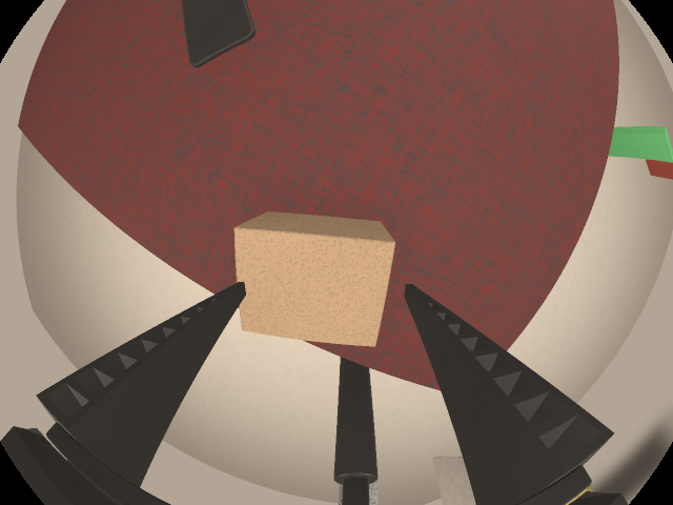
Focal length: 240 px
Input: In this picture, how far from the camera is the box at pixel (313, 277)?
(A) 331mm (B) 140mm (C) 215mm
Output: B
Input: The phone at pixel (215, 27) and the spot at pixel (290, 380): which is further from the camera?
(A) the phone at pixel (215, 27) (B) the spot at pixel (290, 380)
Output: B
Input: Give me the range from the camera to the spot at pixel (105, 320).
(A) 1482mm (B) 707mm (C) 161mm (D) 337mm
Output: A
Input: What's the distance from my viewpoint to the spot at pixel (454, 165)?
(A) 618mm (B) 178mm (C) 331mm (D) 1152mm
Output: B
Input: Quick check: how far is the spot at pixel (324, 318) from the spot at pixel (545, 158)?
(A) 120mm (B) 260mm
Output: B
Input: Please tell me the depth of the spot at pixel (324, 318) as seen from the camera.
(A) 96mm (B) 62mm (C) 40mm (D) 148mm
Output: D
